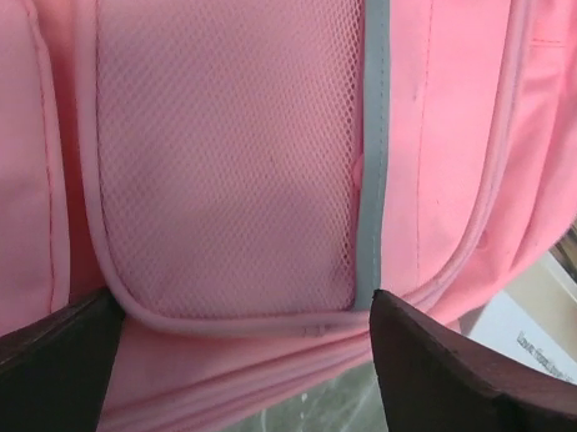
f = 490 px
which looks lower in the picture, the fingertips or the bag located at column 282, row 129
In the picture, the fingertips appear lower than the bag located at column 282, row 129.

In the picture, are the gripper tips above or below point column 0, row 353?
In the picture, the gripper tips are above point column 0, row 353.

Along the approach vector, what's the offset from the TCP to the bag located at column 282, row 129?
Looks like 0.037 metres.

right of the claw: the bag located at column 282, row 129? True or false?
true

